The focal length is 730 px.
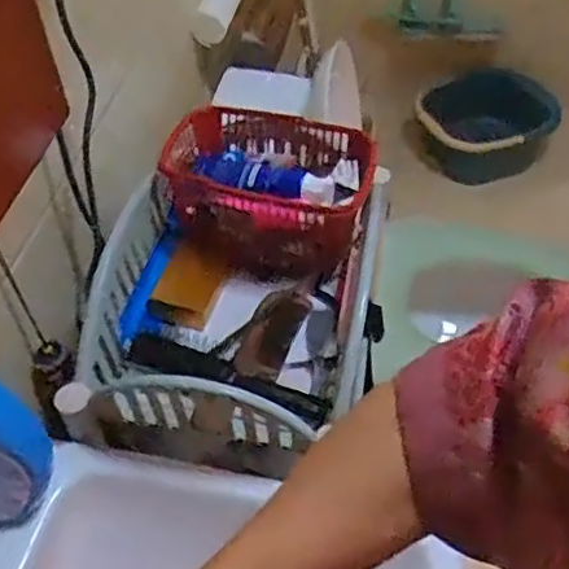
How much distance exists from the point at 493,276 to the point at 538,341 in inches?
39.59

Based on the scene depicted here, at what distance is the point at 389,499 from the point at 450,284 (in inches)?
39.62

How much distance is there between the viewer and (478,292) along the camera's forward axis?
1.32 metres

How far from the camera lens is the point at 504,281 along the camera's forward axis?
1.30 metres

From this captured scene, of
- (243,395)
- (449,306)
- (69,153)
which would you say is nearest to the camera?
(243,395)

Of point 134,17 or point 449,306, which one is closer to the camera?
point 134,17

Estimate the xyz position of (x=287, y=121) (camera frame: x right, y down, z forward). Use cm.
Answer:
(0.3, -17.4, 77.5)

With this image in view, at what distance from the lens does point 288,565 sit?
0.33 meters

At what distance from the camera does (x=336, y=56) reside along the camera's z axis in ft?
3.50

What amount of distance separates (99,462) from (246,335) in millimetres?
180

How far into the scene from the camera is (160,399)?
0.63 m

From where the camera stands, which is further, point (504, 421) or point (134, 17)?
point (134, 17)

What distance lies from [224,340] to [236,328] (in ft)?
0.05

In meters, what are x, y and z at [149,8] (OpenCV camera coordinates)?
(-0.216, -0.443, 1.159)

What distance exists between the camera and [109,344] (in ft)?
2.17

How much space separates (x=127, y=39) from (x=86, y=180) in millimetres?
562

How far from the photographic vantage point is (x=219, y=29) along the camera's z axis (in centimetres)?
114.7

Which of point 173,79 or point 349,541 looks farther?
point 173,79

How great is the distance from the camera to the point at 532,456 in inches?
12.89

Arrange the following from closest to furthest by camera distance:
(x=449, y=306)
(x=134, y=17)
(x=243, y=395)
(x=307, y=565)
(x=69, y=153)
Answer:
(x=307, y=565) → (x=243, y=395) → (x=69, y=153) → (x=134, y=17) → (x=449, y=306)

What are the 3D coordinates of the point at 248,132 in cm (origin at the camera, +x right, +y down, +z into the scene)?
(-4.0, -16.5, 79.1)

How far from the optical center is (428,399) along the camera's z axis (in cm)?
35.2

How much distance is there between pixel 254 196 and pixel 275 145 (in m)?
0.12
